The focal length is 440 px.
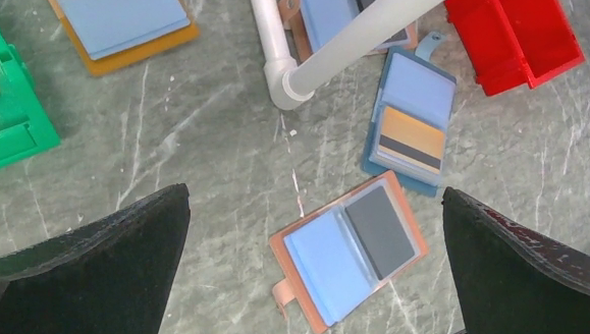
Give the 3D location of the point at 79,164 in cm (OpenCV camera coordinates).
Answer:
(-17.8, -0.3, 38.2)

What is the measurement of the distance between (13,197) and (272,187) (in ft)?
0.70

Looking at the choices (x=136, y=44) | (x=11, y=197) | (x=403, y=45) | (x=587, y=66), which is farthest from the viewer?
(x=587, y=66)

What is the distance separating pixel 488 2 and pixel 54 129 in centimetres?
46.6

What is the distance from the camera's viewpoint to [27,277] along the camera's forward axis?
78mm

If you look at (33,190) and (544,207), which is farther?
(544,207)

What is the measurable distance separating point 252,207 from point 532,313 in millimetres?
359

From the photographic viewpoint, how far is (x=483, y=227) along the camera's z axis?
10.6 centimetres

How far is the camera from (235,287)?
41.4 cm

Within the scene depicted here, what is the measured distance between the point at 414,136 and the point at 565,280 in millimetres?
434

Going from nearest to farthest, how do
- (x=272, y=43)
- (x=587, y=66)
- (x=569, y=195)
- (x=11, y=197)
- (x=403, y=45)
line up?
(x=11, y=197) < (x=272, y=43) < (x=403, y=45) < (x=569, y=195) < (x=587, y=66)

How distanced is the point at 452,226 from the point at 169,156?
0.32m

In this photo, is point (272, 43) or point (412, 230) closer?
point (272, 43)

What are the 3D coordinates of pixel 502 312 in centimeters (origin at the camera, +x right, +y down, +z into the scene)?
(4.6, 3.2, 9.5)

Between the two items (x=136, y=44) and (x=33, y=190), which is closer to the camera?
(x=33, y=190)

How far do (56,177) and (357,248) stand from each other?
0.28 m

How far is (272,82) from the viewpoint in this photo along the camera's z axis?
430 millimetres

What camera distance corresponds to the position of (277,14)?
439mm

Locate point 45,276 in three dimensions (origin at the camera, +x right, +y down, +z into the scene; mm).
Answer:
(-43, 19, 81)

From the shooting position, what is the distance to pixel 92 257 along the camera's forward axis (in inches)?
3.73

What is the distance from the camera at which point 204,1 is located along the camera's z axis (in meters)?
0.44

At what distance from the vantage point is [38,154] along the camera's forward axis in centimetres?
37.3

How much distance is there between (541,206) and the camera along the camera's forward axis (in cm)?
57.2
